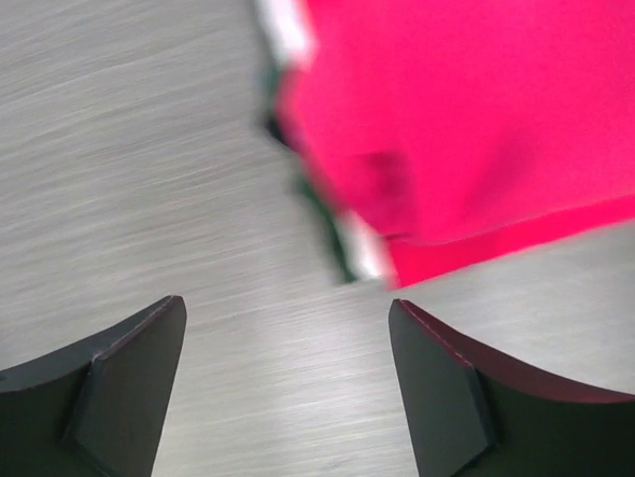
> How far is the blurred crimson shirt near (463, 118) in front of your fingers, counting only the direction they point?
approximately 95 millimetres
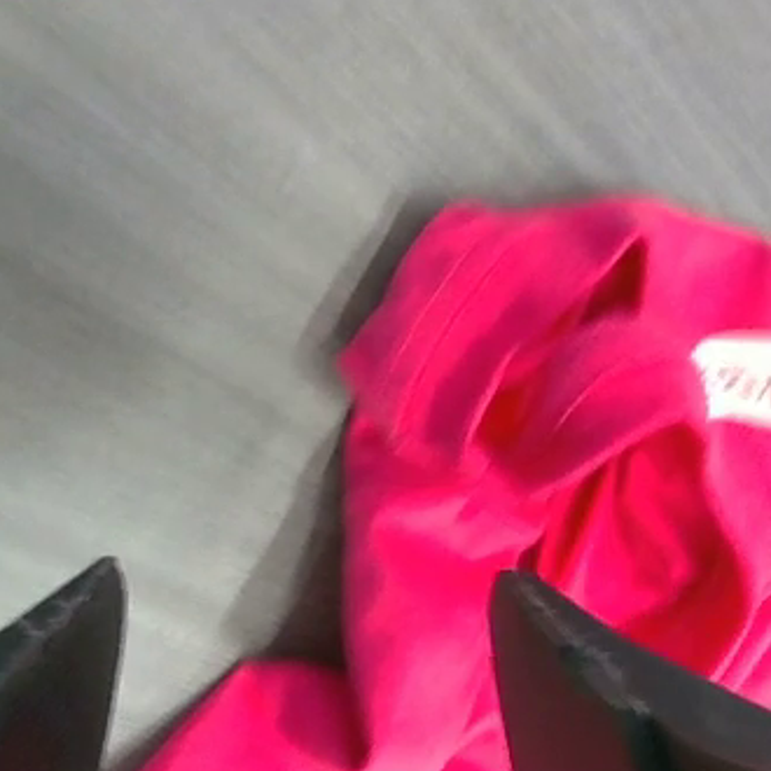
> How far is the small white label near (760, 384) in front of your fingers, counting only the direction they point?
approximately 75 millimetres
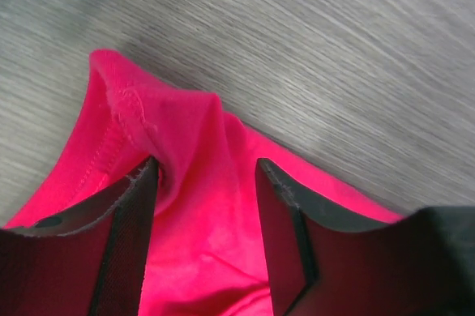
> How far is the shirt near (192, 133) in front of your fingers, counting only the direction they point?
approximately 21 millimetres
